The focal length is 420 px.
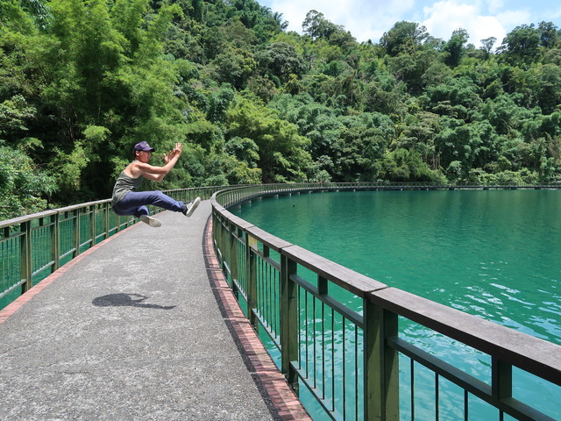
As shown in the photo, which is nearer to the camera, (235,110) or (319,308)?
(319,308)

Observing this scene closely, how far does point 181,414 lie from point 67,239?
6006 millimetres

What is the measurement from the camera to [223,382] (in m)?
2.97

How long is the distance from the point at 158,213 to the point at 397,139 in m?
59.0

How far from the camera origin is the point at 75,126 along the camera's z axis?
67.8 feet

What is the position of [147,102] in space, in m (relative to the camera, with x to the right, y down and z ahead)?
(-6.19, -5.04, 19.24)

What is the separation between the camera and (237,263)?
544cm

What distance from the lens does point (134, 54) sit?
19741 mm

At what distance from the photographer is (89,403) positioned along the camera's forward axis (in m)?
2.65

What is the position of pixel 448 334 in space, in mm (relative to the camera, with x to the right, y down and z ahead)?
(542, 401, 1349)

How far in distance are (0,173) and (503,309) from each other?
12182mm

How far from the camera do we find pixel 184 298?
5.13 meters

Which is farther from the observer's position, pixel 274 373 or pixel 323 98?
pixel 323 98

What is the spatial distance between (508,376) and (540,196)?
2149 inches

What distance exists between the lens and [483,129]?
69.8 metres

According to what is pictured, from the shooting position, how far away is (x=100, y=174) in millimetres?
20757

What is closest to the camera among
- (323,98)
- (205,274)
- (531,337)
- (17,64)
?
(531,337)

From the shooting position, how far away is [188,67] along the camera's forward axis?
75.3ft

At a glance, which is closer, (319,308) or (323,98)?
(319,308)

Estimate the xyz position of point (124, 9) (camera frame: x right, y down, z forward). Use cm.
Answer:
(-709, -911, 1869)

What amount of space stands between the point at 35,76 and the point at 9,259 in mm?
17949

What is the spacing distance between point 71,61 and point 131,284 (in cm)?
1577

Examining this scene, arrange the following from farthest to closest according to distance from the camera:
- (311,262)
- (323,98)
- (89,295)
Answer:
(323,98), (89,295), (311,262)
